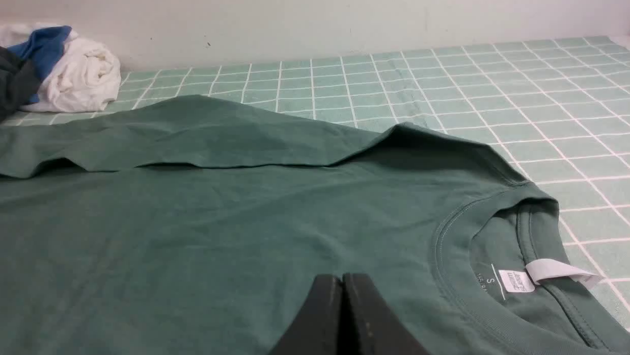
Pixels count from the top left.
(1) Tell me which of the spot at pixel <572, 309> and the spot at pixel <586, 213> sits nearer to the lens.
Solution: the spot at pixel <572, 309>
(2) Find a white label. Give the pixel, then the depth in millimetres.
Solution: <556, 271>, 313 millimeters
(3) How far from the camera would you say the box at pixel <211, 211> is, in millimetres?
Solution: not in view
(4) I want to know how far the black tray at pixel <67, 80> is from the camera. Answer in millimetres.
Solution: no black tray in view
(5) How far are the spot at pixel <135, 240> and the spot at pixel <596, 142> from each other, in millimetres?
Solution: 451 millimeters
